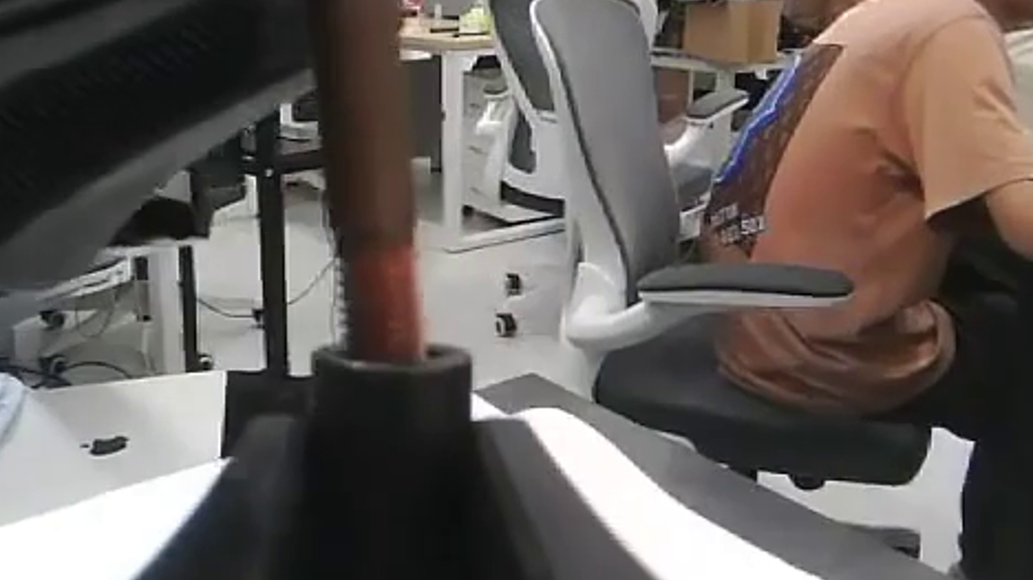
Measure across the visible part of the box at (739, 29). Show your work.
Physical size ≈ 27.4 cm
Endpoints: (685, 29), (778, 29)
Size in the image = 778 - 685 = 93 px
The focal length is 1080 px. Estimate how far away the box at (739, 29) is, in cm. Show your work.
Distance = focal length · physical size / size in the image = 1080 · 27.4 / 93 = 318.2 cm
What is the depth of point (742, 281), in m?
1.335
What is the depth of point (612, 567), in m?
0.086
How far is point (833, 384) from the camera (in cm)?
146.0
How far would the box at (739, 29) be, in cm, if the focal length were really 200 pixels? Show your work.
Distance = focal length · physical size / size in the image = 200 · 27.4 / 93 = 58.9 cm
